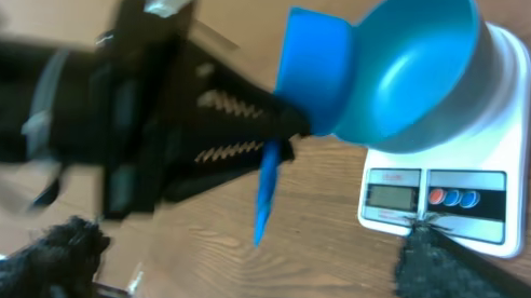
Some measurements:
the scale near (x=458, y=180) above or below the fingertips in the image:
above
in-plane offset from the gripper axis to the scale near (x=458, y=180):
6.8in to the right / 4.2in down
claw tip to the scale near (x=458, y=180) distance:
10.6in
